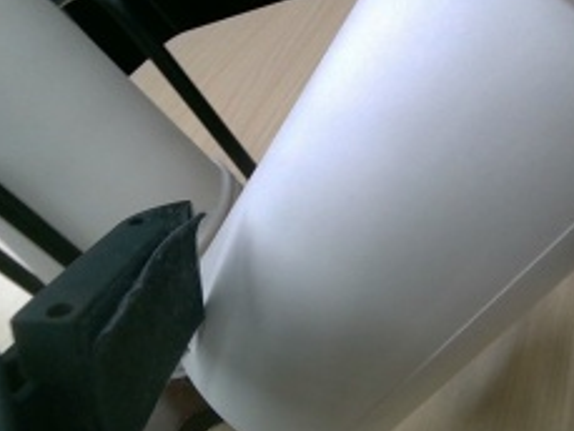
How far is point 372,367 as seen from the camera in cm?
10.0

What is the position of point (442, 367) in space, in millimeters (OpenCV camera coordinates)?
(29, 29, 101)

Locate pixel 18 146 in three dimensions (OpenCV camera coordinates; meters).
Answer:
(-0.071, -0.019, 0.156)

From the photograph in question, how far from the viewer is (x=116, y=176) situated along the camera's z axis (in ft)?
0.557

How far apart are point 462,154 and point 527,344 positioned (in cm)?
10.1

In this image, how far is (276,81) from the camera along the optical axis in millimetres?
400

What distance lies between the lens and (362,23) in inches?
3.78

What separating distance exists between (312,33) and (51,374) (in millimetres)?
405

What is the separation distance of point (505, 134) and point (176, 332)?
0.059 m

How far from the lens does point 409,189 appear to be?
8.7 centimetres

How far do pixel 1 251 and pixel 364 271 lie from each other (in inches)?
6.32

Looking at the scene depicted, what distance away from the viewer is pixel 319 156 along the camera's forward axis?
0.318 feet

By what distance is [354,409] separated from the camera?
0.107m

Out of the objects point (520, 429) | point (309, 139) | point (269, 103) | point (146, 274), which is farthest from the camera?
point (269, 103)

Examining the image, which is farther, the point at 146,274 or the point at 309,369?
the point at 309,369

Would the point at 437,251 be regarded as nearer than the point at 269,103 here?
Yes

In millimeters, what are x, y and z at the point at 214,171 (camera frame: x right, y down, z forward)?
(-25, -16, 201)

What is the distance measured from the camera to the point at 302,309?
10.1 centimetres

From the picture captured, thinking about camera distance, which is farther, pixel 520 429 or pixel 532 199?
pixel 520 429

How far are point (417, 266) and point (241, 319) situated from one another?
0.038 metres

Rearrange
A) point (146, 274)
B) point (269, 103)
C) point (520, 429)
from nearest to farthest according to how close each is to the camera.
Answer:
point (146, 274)
point (520, 429)
point (269, 103)

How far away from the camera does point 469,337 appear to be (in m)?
0.096
